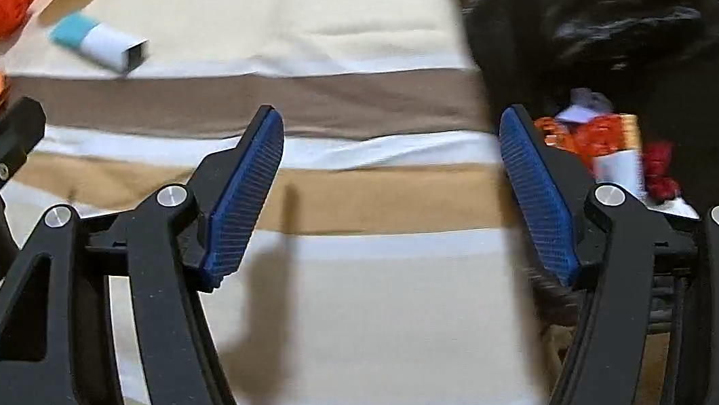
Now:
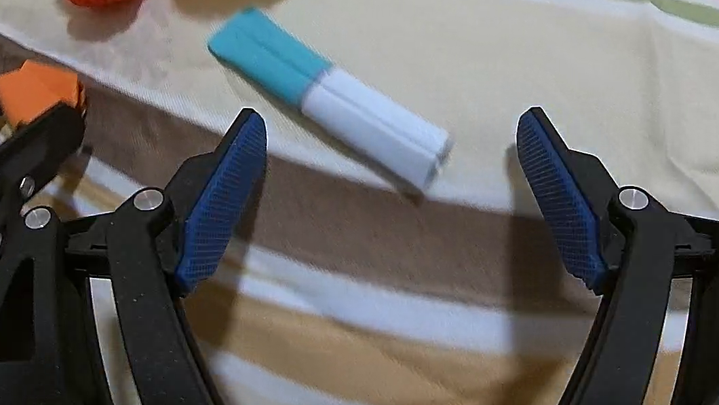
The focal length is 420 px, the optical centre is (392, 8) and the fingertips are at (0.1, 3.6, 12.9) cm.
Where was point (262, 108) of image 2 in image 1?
[68, 56]
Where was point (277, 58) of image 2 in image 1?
[75, 29]
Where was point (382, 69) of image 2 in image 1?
[125, 22]
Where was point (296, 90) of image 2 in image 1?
[78, 41]
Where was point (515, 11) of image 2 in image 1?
out of view
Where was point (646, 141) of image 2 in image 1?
[268, 22]
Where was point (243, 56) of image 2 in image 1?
[62, 34]
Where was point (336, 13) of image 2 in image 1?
[112, 1]
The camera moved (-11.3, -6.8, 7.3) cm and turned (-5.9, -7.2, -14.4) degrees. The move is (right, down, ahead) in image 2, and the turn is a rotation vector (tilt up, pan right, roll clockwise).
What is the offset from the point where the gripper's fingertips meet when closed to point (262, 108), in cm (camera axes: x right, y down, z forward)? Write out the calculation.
In image 1: (68, 56)
Lens distortion: too large to triangulate
Depth ≈ 13.3 cm
Right of the camera ≈ -4.4 cm
Down from the camera ≈ 3.3 cm
Offset = (right, down, depth) - fingertips = (-4.4, 3.3, 13.3) - (0.1, 3.6, 12.9) = (-4.5, -0.3, 0.4) cm
Would closing now pinch that exact spot? maybe
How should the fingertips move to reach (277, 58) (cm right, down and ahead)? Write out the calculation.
In image 1: (75, 29)
Lens distortion: too large to triangulate
Depth ≈ 13.7 cm
Right of the camera ≈ -3.9 cm
Down from the camera ≈ 1.7 cm
Offset = (right, down, depth) - fingertips = (-3.9, 1.7, 13.7) - (0.1, 3.6, 12.9) = (-4.0, -1.9, 0.8) cm
Would closing now pinch that exact spot? maybe
